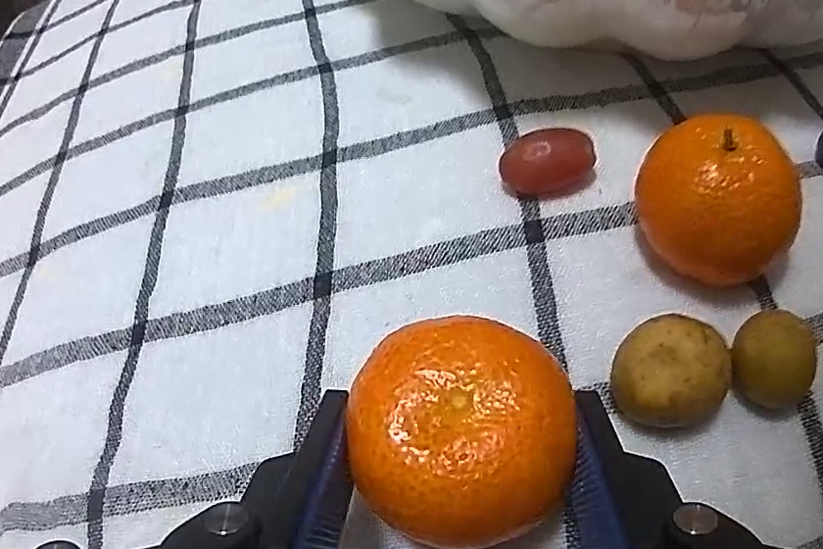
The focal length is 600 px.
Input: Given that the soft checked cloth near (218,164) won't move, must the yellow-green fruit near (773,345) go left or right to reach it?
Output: left
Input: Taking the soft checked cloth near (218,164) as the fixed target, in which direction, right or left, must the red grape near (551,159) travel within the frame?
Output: left
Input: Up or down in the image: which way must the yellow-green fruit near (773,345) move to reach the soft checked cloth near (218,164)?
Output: up
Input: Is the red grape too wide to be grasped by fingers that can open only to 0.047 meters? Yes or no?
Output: no
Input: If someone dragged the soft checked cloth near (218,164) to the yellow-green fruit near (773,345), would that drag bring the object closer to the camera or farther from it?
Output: closer
